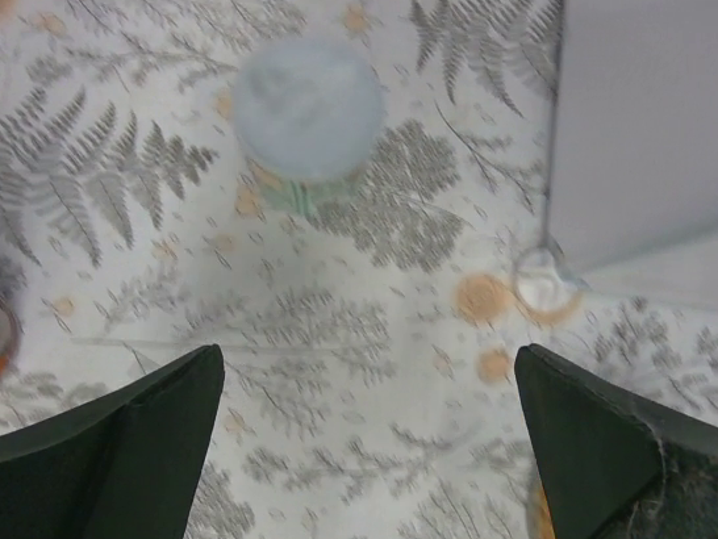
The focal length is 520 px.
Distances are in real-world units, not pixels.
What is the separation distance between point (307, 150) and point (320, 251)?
75 millimetres

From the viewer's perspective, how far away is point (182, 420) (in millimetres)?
118

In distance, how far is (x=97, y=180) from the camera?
285mm

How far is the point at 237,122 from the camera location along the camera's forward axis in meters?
0.227

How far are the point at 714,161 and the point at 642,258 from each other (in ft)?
0.171

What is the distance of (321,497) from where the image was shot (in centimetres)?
26.6

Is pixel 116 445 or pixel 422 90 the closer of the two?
pixel 116 445

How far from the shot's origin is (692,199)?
183mm

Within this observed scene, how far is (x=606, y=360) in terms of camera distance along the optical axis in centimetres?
29.4

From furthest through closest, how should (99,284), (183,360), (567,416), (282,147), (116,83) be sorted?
(116,83), (99,284), (282,147), (183,360), (567,416)

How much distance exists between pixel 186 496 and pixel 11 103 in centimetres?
26.8

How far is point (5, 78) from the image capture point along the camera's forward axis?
0.954ft

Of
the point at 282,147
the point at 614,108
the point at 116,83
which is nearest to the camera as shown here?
the point at 282,147

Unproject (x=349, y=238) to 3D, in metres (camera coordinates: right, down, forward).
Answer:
(-0.005, -0.017, 0.293)

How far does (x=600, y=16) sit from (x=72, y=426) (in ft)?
1.006

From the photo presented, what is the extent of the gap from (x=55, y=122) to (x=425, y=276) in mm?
222

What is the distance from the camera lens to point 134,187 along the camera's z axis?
28.7 cm

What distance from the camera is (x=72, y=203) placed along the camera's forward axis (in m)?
0.282

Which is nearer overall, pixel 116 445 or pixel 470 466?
pixel 116 445

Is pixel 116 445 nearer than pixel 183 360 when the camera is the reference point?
Yes

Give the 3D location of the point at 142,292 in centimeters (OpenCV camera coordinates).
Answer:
(-11.5, 1.3, 27.7)

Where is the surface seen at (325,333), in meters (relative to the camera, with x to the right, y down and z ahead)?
(-0.018, 0.035, 0.282)

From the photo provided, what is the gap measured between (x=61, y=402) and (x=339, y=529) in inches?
6.21
